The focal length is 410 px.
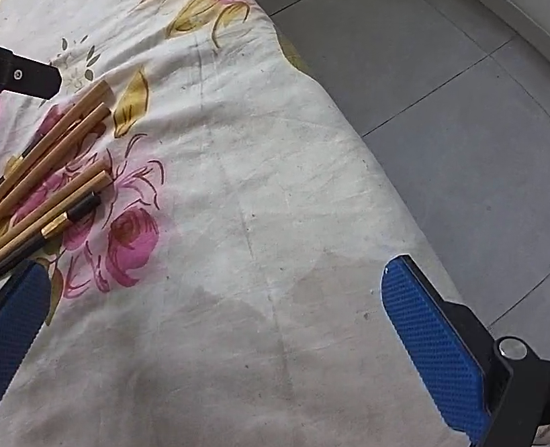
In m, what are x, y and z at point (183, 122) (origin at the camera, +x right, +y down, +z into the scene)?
(-0.050, -0.056, 0.221)

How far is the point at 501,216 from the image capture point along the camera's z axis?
470mm

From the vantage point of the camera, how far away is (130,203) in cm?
21.2

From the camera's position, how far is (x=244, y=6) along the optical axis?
0.247 meters

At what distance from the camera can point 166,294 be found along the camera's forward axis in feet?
0.620

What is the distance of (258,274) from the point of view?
0.182 m

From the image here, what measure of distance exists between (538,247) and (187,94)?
1.495 ft

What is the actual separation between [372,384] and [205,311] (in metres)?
0.079

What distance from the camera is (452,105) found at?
532 mm

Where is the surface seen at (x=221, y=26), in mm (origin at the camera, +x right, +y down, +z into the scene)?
(-32, -125, 242)

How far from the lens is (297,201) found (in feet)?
0.621

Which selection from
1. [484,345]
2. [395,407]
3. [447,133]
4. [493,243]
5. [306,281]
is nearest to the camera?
[484,345]

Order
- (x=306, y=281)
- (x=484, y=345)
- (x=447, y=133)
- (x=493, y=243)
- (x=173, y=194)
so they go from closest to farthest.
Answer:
(x=484, y=345) < (x=306, y=281) < (x=173, y=194) < (x=493, y=243) < (x=447, y=133)

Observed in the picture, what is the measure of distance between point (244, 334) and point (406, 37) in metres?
0.577

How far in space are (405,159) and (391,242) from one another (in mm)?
383

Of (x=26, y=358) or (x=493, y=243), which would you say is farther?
(x=493, y=243)

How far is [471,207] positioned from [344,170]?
36.6 centimetres

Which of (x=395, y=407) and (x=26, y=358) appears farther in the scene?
(x=26, y=358)

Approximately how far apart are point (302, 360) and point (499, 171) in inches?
17.60

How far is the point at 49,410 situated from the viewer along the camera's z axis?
0.178 m

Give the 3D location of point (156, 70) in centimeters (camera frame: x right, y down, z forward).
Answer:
(-7.4, -9.5, 23.9)

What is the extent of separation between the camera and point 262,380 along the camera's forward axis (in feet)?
0.540

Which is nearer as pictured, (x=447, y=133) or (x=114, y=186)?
(x=114, y=186)
